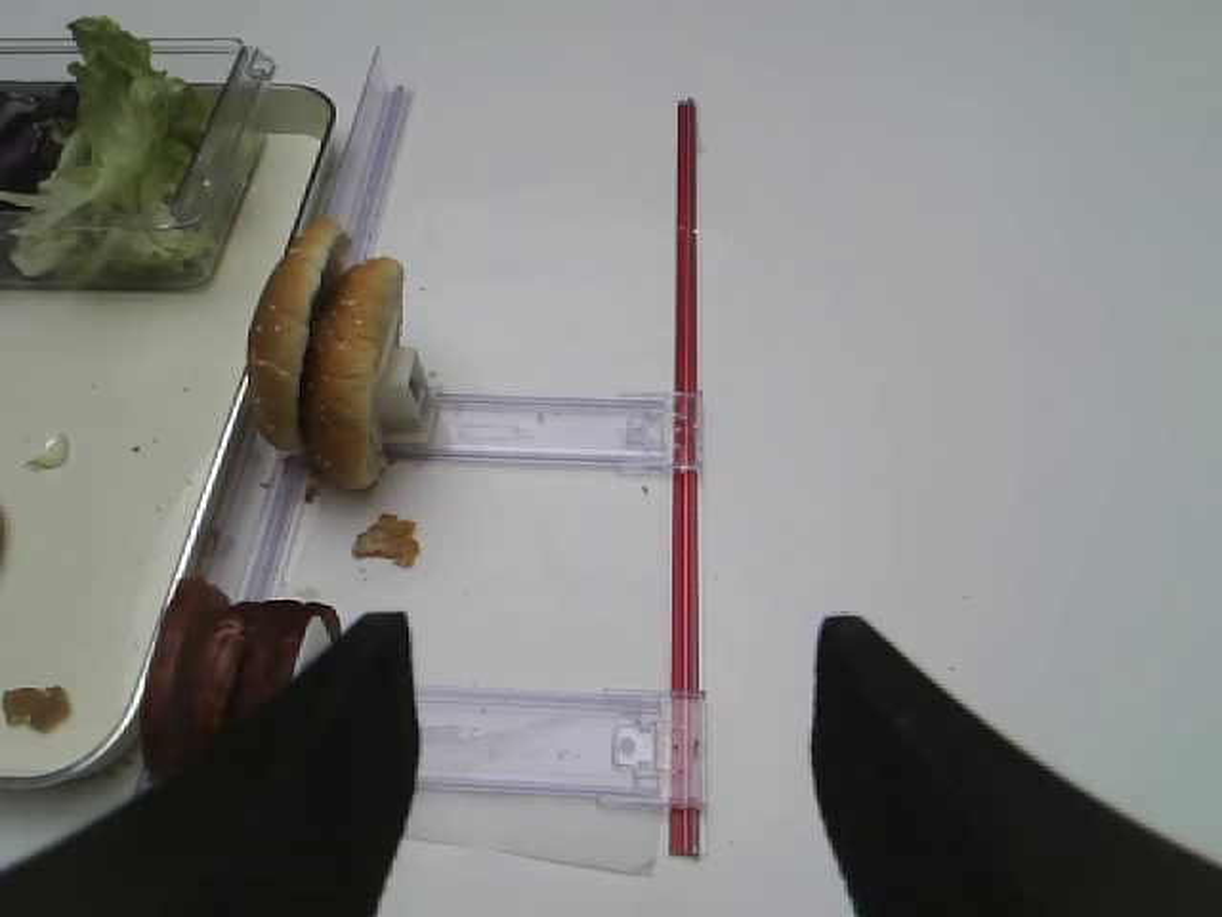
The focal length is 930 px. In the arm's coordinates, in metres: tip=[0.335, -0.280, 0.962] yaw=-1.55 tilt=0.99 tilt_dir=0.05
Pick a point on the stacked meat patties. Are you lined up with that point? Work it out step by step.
Stacked meat patties: pixel (224, 660)
Going straight down, the gripper lands: below the image
Offset right in the image ≈ -0.123 m
Offset up in the image ≈ 0.063 m
Image right, in the arm's axes = (cos(yaw), sin(yaw)) = (cos(-1.55), sin(-1.55)) = (0.021, -1.000)
Image up, in the arm's axes = (-sin(yaw), cos(yaw)) = (1.000, 0.021)
Move = offset right × image right + offset up × image up = -0.123 × (0.021, -1.000) + 0.063 × (1.000, 0.021) = (0.060, 0.124) m
New position = tip + move = (0.335, -0.280) + (0.060, 0.124) = (0.395, -0.156) m
Length of the move = √(0.060² + 0.124²) = 0.138 m
Lined up (within 0.02 m)? 0.138 ≥ 0.02, so no
